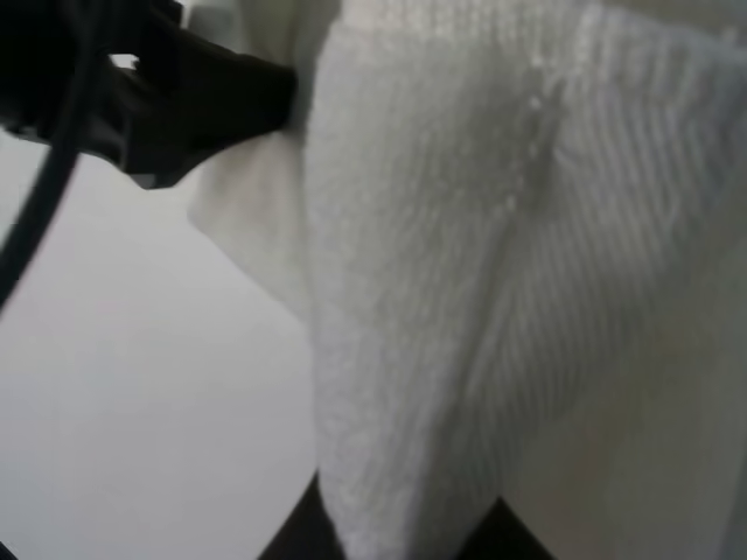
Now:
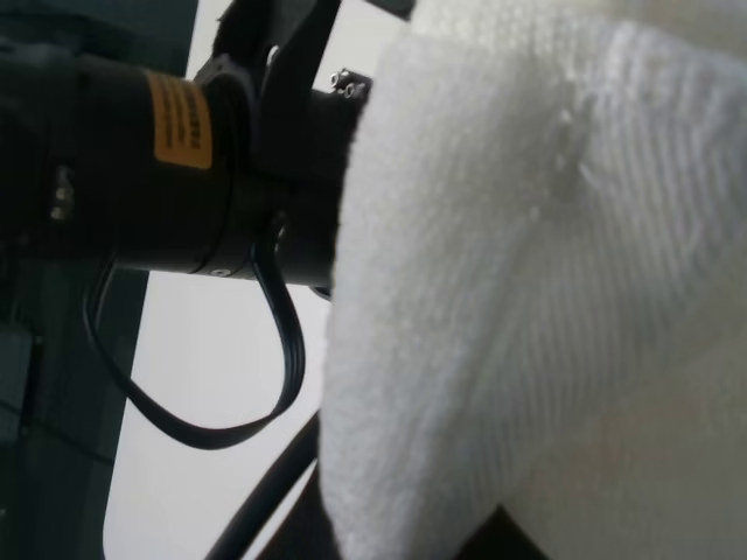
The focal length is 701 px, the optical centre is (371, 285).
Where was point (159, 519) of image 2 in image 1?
out of view
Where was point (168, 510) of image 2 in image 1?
out of view
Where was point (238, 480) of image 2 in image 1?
[30, 361]
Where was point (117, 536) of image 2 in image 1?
out of view
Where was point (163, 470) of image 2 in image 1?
out of view
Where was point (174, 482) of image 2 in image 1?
out of view
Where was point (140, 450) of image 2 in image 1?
out of view
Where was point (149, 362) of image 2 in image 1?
out of view
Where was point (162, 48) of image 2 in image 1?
out of view
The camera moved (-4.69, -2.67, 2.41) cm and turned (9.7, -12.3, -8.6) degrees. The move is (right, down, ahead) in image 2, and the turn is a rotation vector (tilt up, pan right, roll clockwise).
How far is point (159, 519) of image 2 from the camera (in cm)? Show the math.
Match in image 1: out of view, so can't triangulate
Depth ≈ 60.7 cm
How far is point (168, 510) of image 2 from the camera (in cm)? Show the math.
Match in image 1: out of view, so can't triangulate
Depth ≈ 59.3 cm
